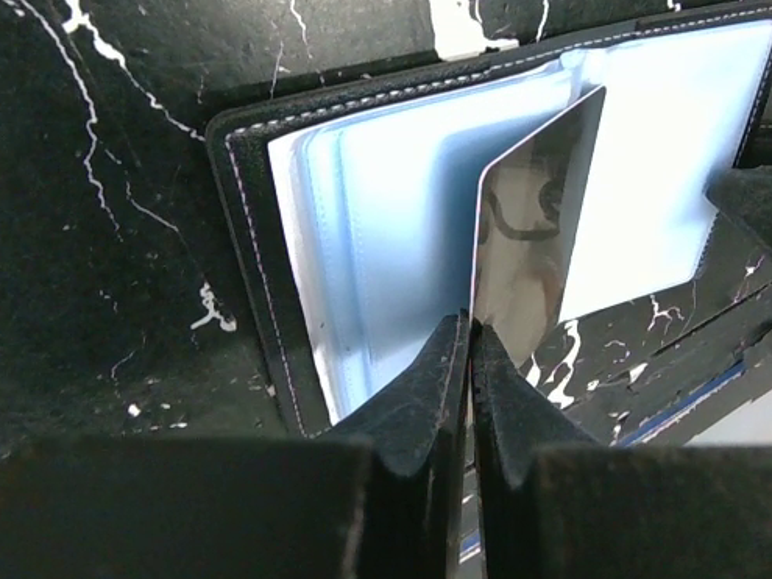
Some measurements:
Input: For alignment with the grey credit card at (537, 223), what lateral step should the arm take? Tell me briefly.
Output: Something like 1.6 centimetres right.
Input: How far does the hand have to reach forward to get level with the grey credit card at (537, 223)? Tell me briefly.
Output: 2.0 centimetres along the approach axis.
